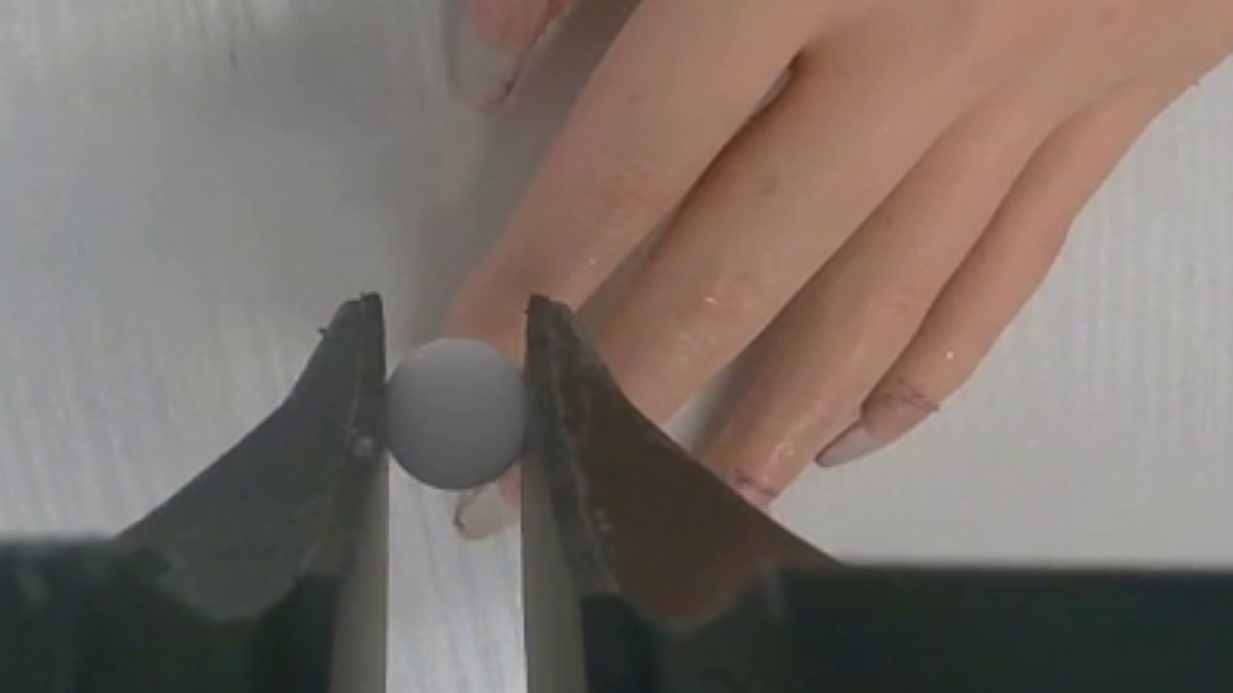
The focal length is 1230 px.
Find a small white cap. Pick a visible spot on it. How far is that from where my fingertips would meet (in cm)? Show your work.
Where the fingertips would meet: pixel (462, 330), depth ~ 14.9 cm
Small white cap: pixel (459, 409), depth ~ 12.7 cm
Forward = object depth - fingertip depth = 12.7 - 14.9 = -2.2 cm
Right of the fingertips ~ 0.0 cm
Down from the fingertips ~ 0.6 cm
Straight-line distance = sqrt(forward**2 + right**2 + down**2) = sqrt((-2.2)**2 + 0.0**2 + 0.6**2) = 2.3 cm
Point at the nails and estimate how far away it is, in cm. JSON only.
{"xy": [861, 434], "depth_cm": 17.7}
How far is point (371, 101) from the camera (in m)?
0.17
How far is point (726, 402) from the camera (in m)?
0.18
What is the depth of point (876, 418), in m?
0.17
